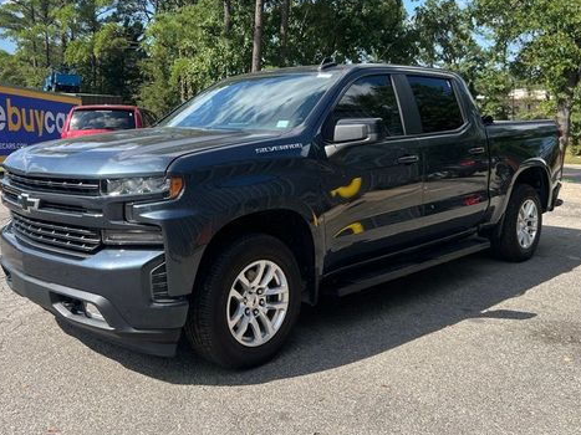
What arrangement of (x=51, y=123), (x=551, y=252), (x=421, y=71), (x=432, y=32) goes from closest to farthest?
(x=421, y=71)
(x=551, y=252)
(x=51, y=123)
(x=432, y=32)

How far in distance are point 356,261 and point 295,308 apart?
2.37ft

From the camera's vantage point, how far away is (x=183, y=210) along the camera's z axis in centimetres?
329

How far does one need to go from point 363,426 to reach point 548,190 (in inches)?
181

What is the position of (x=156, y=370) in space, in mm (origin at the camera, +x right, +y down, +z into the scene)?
(-826, 941, 3778)

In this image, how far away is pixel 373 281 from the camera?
14.7 feet

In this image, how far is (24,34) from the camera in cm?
4243

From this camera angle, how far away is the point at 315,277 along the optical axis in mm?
4110

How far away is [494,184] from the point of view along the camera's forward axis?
583 centimetres

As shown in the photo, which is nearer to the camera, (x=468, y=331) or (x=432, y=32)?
(x=468, y=331)

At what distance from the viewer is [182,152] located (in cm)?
343

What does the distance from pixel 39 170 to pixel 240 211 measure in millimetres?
1249

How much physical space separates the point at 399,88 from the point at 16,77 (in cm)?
4986

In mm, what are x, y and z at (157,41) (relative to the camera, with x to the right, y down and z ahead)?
(-5637, -7455, 25368)

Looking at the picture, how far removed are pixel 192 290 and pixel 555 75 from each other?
585 inches

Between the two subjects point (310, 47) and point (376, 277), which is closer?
point (376, 277)

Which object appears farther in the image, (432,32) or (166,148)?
(432,32)

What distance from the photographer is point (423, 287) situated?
558cm

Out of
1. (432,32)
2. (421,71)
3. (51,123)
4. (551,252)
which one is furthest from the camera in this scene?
(432,32)

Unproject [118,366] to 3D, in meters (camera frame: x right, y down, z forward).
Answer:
(-1.07, 0.93, 3.84)

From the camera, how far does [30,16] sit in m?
45.3

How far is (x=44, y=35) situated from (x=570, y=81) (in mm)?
38709

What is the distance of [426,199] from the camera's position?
16.3 ft
